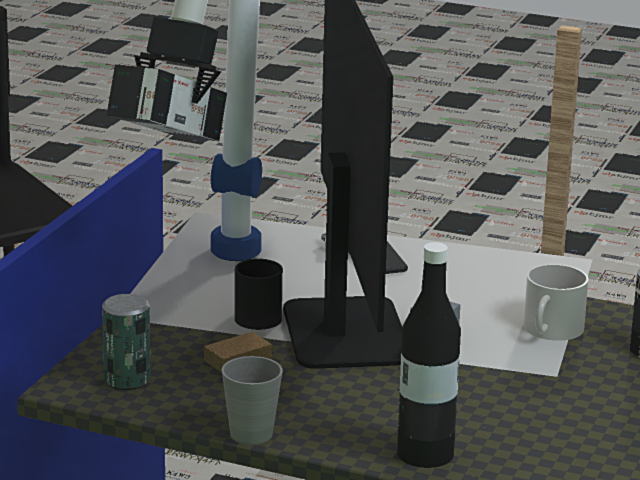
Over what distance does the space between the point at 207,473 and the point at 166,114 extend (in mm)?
1842

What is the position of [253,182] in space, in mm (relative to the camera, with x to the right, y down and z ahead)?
(-105, -91, 3194)

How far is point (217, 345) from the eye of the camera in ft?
9.54

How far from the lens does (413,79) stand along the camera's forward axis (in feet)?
22.73

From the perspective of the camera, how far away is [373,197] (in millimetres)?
2682

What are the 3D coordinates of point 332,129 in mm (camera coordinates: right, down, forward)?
(19, -168, 3057)

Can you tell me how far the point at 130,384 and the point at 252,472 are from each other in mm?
1683

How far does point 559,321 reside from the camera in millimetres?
2991

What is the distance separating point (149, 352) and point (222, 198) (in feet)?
1.51

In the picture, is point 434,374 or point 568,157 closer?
point 434,374

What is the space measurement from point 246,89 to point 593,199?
2.97 metres

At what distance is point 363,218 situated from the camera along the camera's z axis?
2776mm

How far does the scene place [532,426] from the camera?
2.76 metres

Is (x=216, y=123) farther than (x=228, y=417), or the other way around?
(x=216, y=123)

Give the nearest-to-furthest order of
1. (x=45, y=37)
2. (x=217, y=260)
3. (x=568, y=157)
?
(x=217, y=260) → (x=568, y=157) → (x=45, y=37)

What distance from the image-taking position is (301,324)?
3.01 m

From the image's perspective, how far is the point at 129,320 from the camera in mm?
2783

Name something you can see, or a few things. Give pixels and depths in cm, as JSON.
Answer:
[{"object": "box", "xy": [165, 103], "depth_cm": 274.9}]
